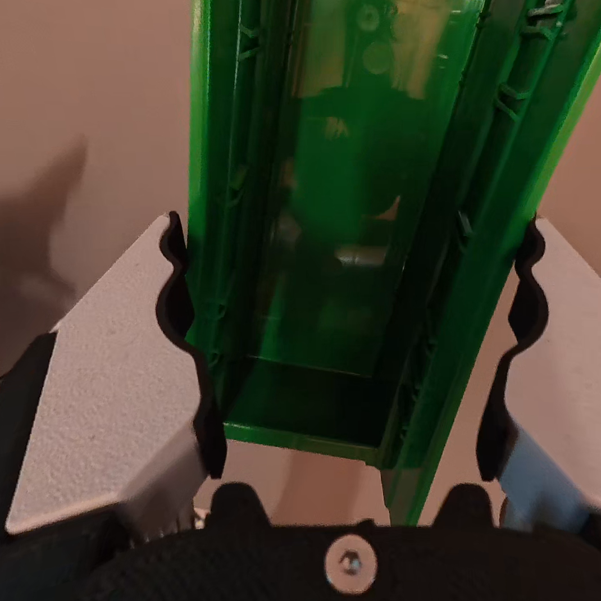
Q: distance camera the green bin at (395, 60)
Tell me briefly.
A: 16.8 cm.
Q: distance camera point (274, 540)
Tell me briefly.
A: 5.6 cm.
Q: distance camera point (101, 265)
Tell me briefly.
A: 29.5 cm.
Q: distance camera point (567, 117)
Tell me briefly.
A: 10.0 cm.
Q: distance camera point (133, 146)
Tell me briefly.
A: 25.0 cm.
